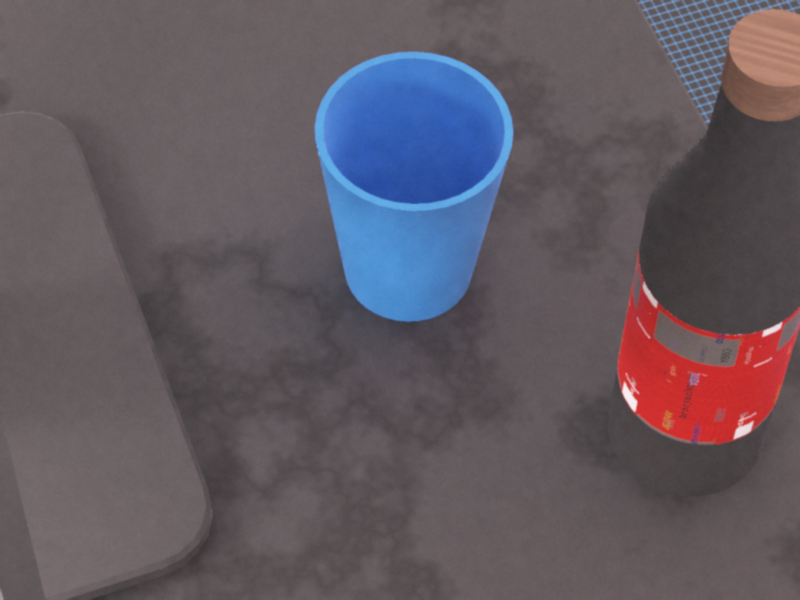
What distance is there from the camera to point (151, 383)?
90.8cm

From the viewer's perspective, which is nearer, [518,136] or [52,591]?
[52,591]

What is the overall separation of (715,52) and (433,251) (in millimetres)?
1092

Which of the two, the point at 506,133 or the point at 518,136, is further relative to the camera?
the point at 518,136

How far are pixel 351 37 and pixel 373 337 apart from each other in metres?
0.151

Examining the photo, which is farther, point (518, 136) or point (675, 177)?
point (518, 136)

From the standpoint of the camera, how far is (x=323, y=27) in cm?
101.7

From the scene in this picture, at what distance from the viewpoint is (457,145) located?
91.9 centimetres

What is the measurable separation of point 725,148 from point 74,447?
28.6 cm

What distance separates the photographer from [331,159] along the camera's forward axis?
2.931 ft

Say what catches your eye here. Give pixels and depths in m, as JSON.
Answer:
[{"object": "bottle", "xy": [717, 279], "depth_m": 0.778}]

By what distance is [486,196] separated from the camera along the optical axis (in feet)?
2.853

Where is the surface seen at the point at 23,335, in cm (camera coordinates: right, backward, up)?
(-14.5, -91.8, -1.4)

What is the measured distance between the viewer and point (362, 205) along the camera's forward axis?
0.862m

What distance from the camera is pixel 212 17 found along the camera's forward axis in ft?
3.342

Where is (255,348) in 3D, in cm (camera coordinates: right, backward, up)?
(-5.6, -92.9, -1.9)

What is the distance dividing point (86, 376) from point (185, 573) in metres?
0.089

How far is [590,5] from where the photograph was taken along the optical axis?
3.367 feet
